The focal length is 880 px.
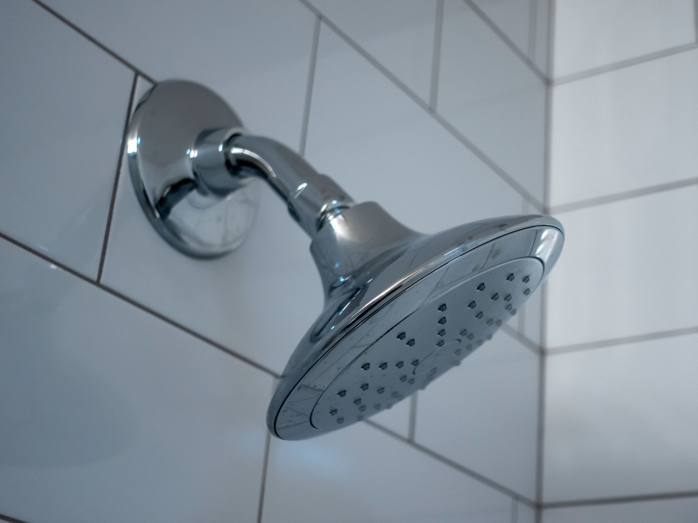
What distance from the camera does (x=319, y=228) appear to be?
1.56ft

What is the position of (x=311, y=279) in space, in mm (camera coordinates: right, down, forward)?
(-30, 15, 711)

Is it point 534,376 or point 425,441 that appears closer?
point 425,441

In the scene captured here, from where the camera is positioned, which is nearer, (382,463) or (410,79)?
(382,463)

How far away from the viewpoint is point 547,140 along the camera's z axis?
1091 millimetres

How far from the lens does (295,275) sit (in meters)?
0.69

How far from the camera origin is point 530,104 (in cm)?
107

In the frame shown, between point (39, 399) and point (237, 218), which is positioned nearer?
point (39, 399)

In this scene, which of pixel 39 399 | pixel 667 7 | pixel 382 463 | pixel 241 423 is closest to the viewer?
pixel 39 399

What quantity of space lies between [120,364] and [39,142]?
143 mm

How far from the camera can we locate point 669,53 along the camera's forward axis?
3.40 ft

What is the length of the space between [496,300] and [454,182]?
49cm

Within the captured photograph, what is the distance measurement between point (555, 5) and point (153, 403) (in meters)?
0.85

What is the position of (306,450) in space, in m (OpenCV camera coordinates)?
(-0.03, 0.14, 0.67)

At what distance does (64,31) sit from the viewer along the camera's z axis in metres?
0.55

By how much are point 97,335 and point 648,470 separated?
0.58 metres

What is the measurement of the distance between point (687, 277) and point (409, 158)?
12.8 inches

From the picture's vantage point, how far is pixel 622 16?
1.10m

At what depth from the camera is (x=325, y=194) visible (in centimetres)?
49

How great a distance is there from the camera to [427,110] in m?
0.89

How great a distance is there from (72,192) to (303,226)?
15 cm

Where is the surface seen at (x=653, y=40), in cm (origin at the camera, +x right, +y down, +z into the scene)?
(37, -27, 106)

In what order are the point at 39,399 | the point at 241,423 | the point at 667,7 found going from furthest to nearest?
1. the point at 667,7
2. the point at 241,423
3. the point at 39,399
